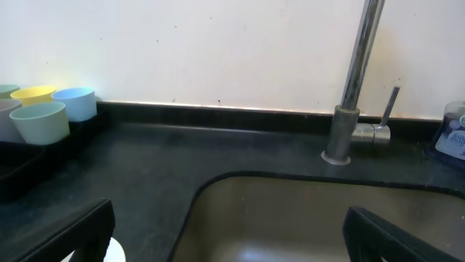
Estimate how much forward motion is left before the fingertips draw level with the green cup @ (39,119). In inches, please.
=> I'd say 10.0 inches.
How far left/right must the TCP travel to sit in line with the faucet? In inches, please.
=> Something like 6.9 inches right.
What's the along-axis gap between the gripper tips and the faucet? In inches, please.
=> 10.1 inches more.
